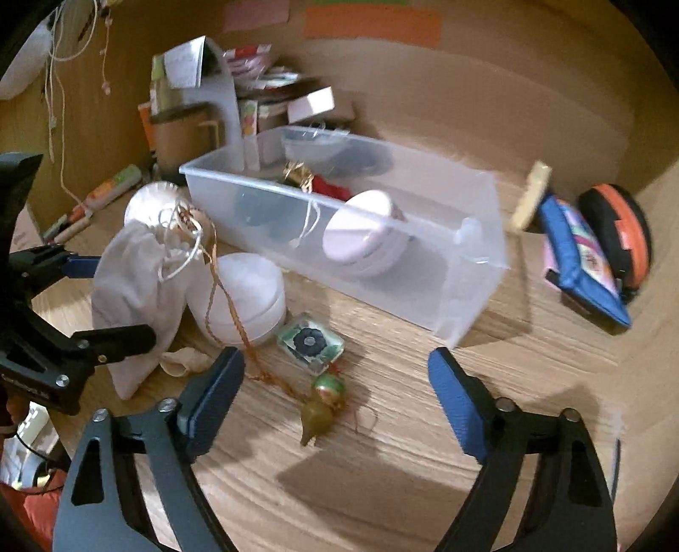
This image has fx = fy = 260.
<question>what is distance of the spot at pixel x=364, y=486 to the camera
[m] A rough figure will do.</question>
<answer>Depth: 0.10 meters.</answer>
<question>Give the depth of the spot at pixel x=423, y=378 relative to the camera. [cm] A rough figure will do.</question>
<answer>Depth: 15 centimeters.</answer>
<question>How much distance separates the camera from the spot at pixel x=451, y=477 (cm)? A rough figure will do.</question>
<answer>11 centimeters, roughly.</answer>
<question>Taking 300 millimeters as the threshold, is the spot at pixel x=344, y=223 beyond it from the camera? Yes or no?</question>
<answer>No.</answer>
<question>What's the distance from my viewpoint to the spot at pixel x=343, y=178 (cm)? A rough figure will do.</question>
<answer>30 centimeters.</answer>
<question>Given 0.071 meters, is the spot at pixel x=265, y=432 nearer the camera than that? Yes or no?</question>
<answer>No.</answer>
